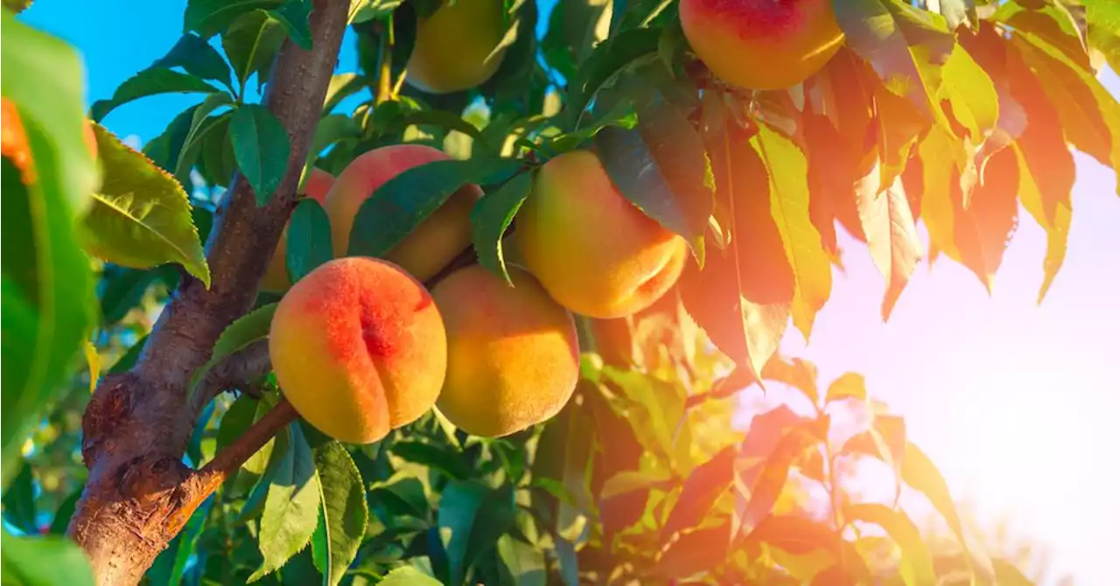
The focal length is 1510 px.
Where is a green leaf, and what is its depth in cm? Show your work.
Location: (416, 199)
Opposite edges: (350, 238), (515, 159)
Span in the image = √((515 - 350)² + (238 - 159)²) = 183 px
True span ≈ 7.8 cm
Depth = focal length · true span / span in the image = 1510 · 7.8 / 183 = 64.4 cm
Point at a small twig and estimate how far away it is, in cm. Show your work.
Location: (230, 461)
Opposite edges: (168, 520), (290, 403)
Span in the image = √((290 - 168)² + (520 - 403)²) = 169 px
True span ≈ 6.9 cm
Depth = focal length · true span / span in the image = 1510 · 6.9 / 169 = 61.7 cm
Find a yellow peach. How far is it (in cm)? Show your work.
Location: (359, 349)
Opposite edges: (332, 261), (383, 436)
Span in the image = √((383 - 332)² + (436 - 261)²) = 182 px
True span ≈ 7.2 cm
Depth = focal length · true span / span in the image = 1510 · 7.2 / 182 = 59.7 cm
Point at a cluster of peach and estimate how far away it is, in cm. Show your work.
Location: (469, 313)
Opposite edges: (275, 363), (678, 235)
Span in the image = √((678 - 275)² + (363 - 235)²) = 423 px
True span ≈ 17.8 cm
Depth = focal length · true span / span in the image = 1510 · 17.8 / 423 = 63.5 cm
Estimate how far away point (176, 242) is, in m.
0.500
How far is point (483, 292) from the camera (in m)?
0.644
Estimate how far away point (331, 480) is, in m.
0.681
